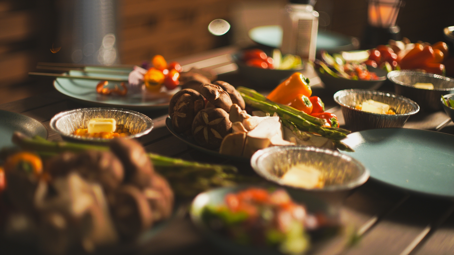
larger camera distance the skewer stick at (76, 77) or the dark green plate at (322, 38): The dark green plate.
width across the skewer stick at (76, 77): 0.3cm.
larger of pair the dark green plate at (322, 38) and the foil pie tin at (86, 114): The dark green plate.
